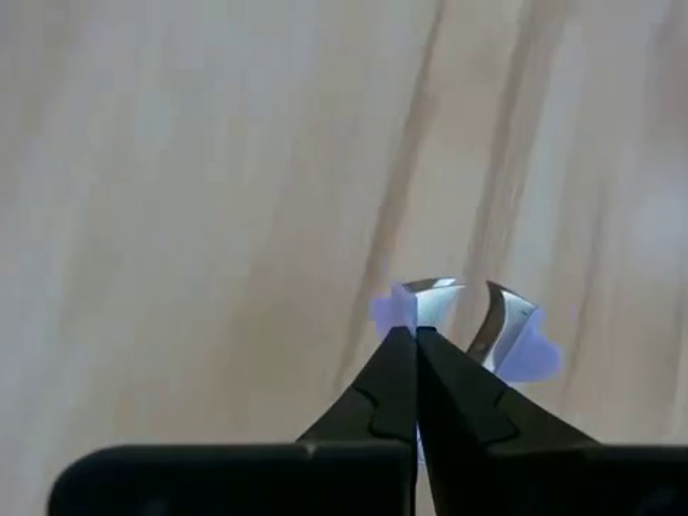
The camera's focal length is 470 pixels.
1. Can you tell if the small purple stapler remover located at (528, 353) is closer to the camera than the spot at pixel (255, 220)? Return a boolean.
true
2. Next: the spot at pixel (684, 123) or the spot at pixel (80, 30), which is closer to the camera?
The spot at pixel (80, 30) is the nearer one.
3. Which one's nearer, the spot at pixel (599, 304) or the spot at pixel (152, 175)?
The spot at pixel (152, 175) is nearer the lens.
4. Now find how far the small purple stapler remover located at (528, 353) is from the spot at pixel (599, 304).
My estimate is 4 inches.
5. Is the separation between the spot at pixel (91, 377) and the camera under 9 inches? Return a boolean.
true
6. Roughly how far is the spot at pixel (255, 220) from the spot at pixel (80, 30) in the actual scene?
Estimated: 4 inches.
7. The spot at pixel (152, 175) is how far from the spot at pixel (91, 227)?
1 inch
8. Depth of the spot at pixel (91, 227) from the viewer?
7 inches from the camera.
